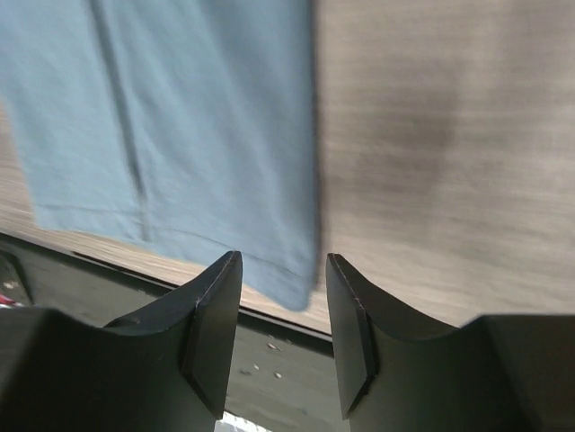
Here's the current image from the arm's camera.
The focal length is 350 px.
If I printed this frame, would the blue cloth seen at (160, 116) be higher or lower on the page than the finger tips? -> In the frame, the blue cloth seen at (160, 116) appears higher than the finger tips.
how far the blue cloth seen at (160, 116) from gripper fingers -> It measures 10.9 cm.
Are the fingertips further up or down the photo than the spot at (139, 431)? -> In the photo, the fingertips appear further up.
